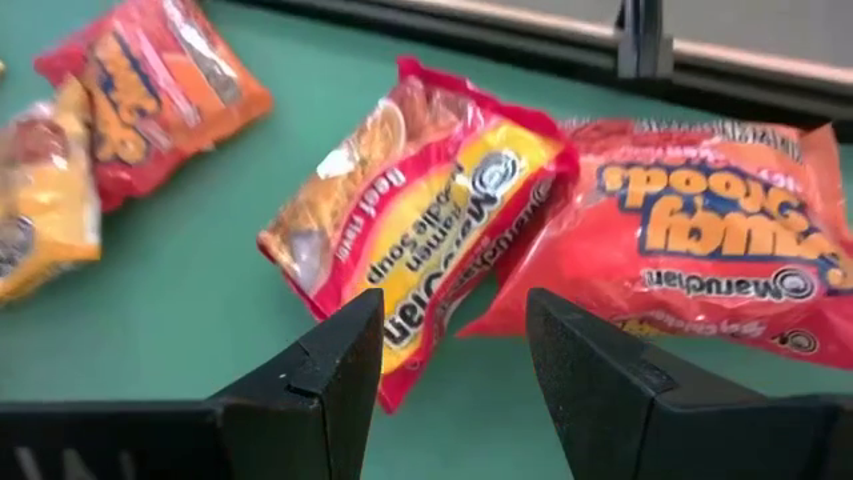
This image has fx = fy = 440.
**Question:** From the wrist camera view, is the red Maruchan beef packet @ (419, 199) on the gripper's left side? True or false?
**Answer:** true

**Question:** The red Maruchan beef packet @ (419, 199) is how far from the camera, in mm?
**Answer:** 203

